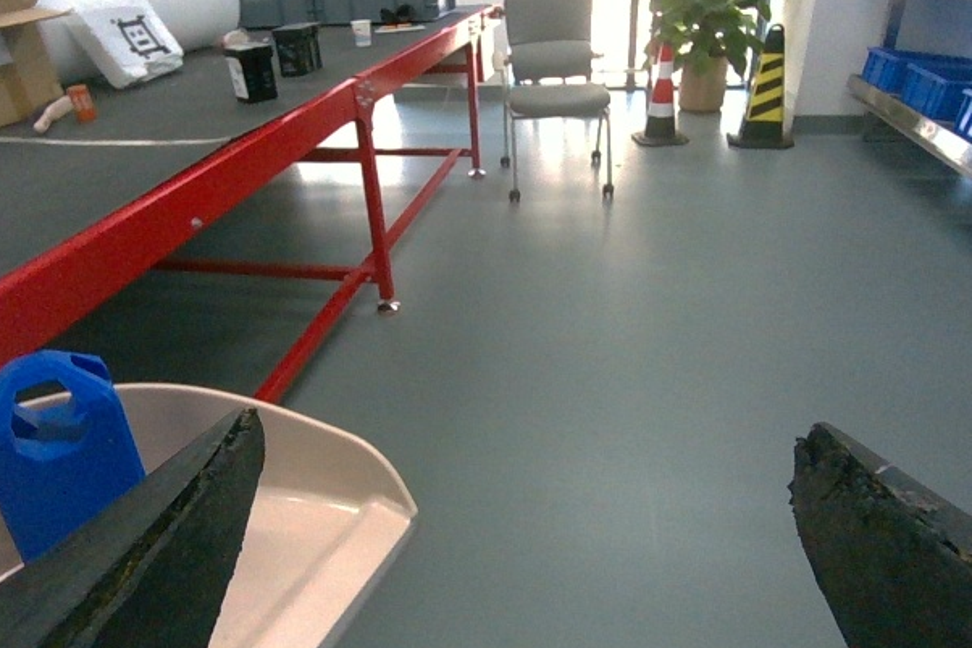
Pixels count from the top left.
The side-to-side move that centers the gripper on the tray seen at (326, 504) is 72 millimeters to the left.
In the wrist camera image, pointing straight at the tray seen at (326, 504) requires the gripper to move down.
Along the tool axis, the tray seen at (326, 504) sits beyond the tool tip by 119 millimeters.
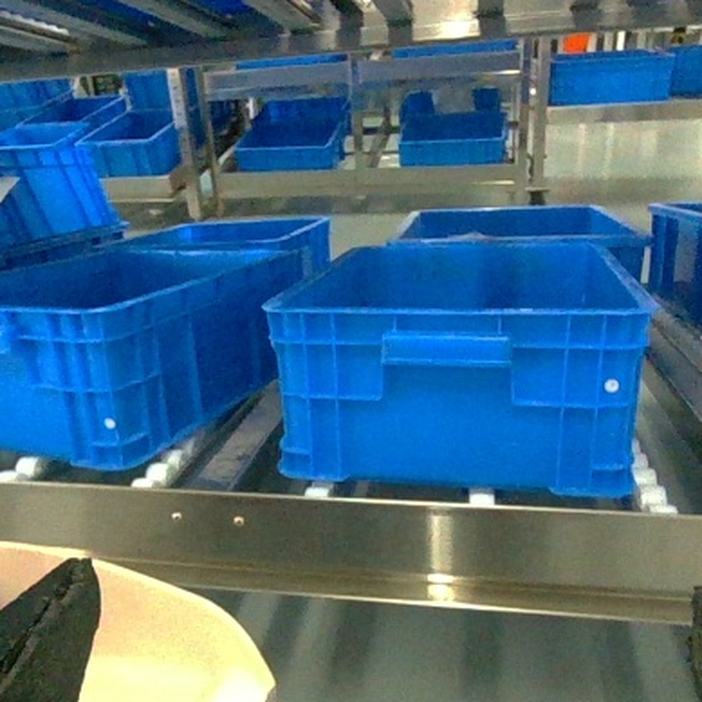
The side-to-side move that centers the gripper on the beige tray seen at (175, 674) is 66 millimeters to the left.
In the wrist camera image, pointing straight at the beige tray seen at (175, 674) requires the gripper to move down.
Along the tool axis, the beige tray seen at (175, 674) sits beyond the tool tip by 112 millimeters.
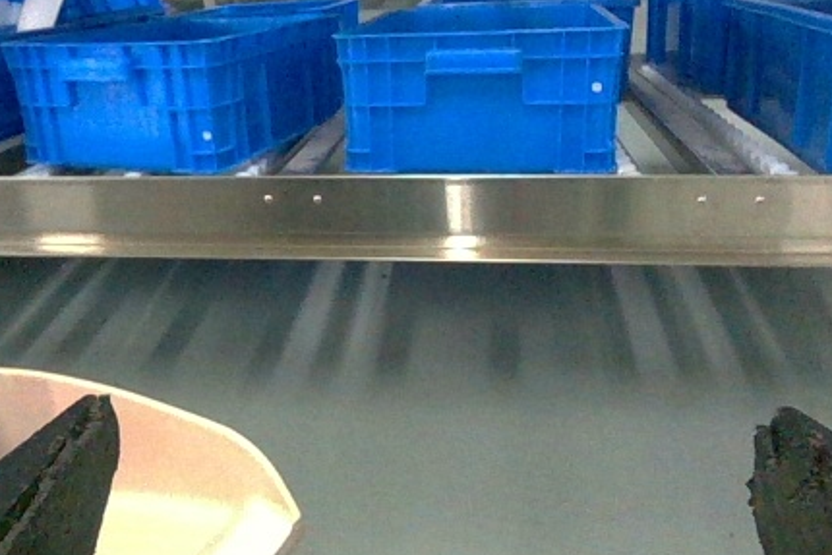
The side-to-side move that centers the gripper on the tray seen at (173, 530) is 75 millimeters to the left.
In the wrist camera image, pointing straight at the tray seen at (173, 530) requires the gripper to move down.
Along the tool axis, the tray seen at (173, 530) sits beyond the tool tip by 106 millimeters.
